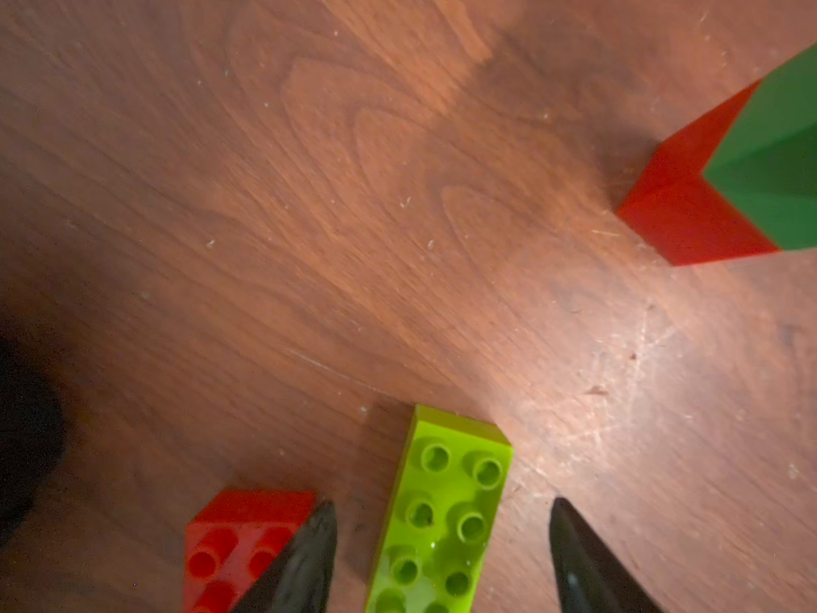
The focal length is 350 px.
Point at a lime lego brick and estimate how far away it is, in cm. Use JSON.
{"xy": [459, 450], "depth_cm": 10.9}
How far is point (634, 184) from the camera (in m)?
0.131
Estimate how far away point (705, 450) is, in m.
0.138
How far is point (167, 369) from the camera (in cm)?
11.9
